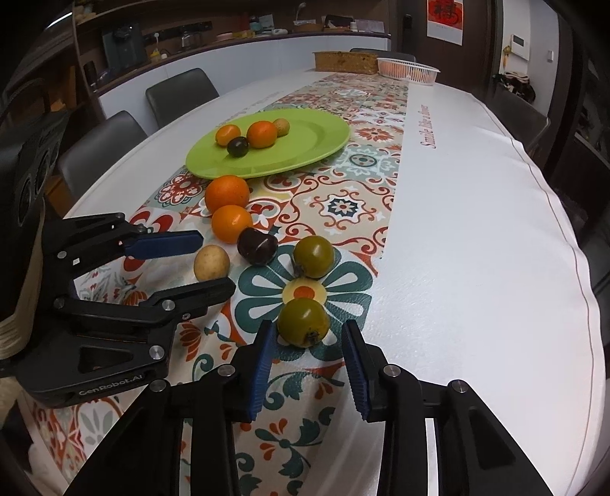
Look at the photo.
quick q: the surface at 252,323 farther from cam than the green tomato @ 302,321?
yes
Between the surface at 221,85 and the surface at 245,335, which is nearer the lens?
surface at 245,335
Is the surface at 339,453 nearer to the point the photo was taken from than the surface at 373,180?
yes
